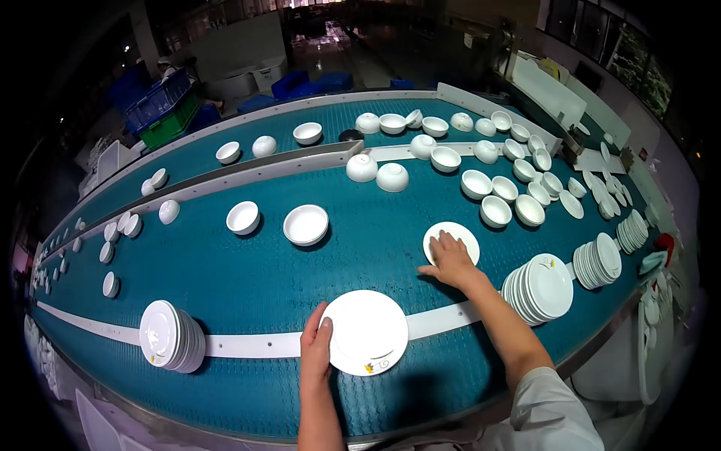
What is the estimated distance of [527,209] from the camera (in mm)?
572

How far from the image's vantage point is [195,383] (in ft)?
1.217

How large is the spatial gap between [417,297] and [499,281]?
0.232m

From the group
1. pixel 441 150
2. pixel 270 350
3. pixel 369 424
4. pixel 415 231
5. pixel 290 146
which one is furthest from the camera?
pixel 290 146

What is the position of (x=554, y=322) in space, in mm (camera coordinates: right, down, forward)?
(520, 235, 429)

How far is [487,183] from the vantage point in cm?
62.8

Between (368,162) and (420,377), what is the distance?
1.933ft

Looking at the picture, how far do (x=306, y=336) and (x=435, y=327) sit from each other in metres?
0.280

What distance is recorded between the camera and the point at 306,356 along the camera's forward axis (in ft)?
1.084

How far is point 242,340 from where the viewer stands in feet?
1.483

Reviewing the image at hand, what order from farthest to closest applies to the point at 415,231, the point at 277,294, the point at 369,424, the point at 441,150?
1. the point at 441,150
2. the point at 415,231
3. the point at 277,294
4. the point at 369,424

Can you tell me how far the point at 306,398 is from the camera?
300mm

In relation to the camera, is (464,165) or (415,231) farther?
(464,165)

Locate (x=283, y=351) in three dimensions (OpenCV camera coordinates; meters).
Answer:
(-0.170, 0.253, 0.438)

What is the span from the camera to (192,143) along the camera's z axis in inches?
34.37

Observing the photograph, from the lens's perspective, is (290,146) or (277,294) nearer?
(277,294)

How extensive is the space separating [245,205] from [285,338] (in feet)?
1.228

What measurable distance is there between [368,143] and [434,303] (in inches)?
22.86

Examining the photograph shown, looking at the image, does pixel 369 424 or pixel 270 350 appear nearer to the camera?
pixel 369 424

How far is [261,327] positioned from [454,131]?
3.127 feet

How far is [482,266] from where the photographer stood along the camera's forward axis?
54.4cm

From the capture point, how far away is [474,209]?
64.3 centimetres

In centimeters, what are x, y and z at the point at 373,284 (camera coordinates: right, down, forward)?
(2.8, 11.4, 52.9)
